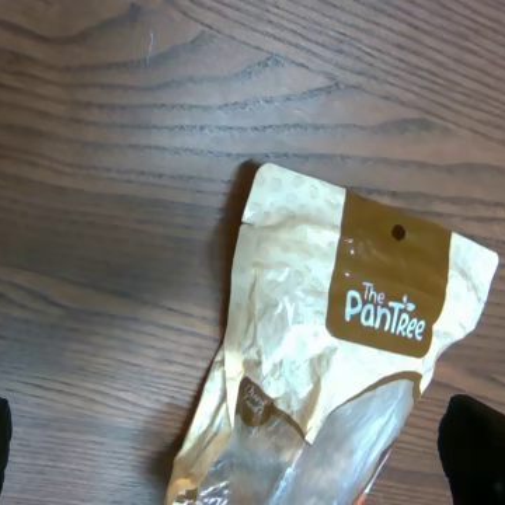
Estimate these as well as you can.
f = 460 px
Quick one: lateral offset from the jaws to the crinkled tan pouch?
right by 6.3 cm
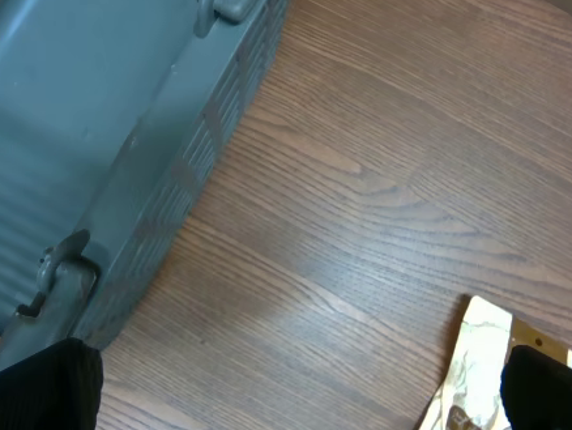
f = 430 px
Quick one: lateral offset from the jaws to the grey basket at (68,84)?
left by 21.6 cm
